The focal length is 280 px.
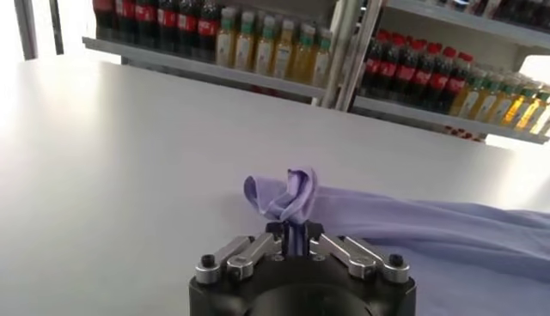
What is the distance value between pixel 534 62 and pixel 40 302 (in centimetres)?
155.7

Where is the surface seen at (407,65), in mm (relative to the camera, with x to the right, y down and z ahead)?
(451, -329, 973)

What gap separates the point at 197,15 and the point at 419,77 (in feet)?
2.59

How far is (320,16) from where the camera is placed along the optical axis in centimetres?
100.6

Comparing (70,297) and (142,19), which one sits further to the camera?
(142,19)

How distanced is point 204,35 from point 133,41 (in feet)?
0.84

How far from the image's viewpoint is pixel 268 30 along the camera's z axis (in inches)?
36.43

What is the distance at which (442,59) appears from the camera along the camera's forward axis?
97.3cm

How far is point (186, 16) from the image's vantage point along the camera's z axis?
0.92 metres

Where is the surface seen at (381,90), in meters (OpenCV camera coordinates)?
(0.377, -0.253, 1.018)

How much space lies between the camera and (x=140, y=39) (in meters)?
0.97

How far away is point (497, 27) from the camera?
2.845ft

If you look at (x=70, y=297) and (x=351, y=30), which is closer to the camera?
(x=70, y=297)

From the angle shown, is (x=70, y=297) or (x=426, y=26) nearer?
(x=70, y=297)

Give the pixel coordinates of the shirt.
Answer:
(292, 193)

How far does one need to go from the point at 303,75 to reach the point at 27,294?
904 millimetres

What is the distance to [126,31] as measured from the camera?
95.6 cm

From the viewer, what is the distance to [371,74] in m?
0.99
